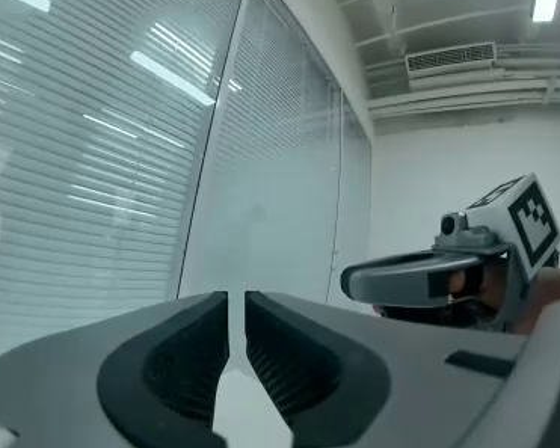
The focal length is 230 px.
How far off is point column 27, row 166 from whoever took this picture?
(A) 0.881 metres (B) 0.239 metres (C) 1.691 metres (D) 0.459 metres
(B) 0.239 metres
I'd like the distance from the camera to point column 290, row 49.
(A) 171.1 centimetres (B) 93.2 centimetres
(B) 93.2 centimetres
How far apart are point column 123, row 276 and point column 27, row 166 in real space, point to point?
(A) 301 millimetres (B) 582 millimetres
(A) 301 millimetres
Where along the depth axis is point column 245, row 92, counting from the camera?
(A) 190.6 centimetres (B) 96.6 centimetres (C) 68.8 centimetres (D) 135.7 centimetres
(C) 68.8 centimetres
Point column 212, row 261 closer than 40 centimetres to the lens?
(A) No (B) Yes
(A) No
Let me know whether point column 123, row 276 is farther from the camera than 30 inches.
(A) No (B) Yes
(A) No
